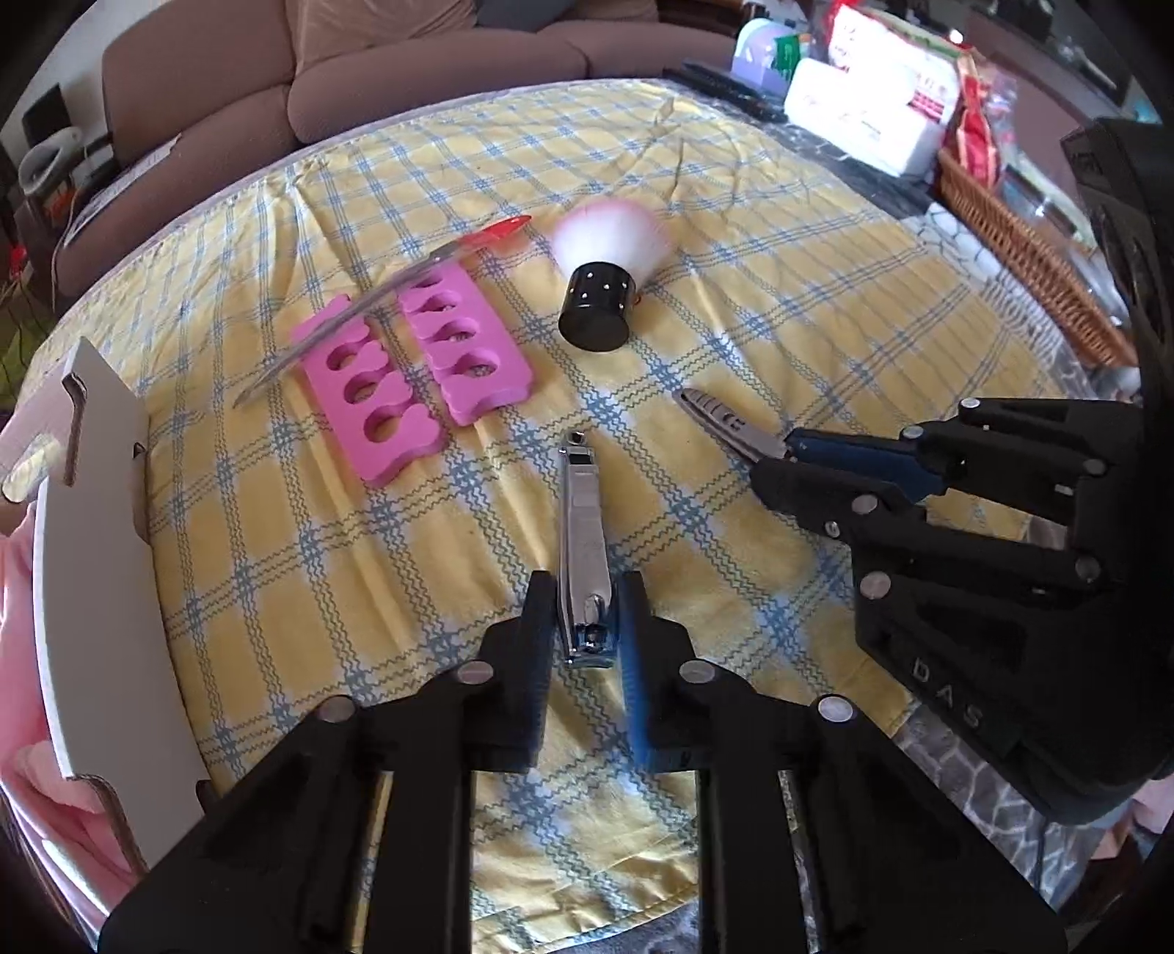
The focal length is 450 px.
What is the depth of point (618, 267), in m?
0.159
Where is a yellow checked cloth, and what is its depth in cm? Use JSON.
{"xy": [734, 308], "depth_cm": 18.7}
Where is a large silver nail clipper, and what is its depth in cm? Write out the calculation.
Position in the image: (582, 551)
Edges: (558, 551), (607, 547)
Size in pixels = sqrt((607 - 558)**2 + (551 - 547)**2) = 49 px
True size ~ 1.3 cm
Depth = focal length * true size / size in pixels = 450 * 1.3 / 49 = 11.9 cm
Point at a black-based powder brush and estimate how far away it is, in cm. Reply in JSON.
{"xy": [602, 271], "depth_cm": 15.7}
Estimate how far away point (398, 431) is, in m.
0.138
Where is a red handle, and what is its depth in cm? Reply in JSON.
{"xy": [397, 285], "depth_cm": 17.1}
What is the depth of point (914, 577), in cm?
7.5
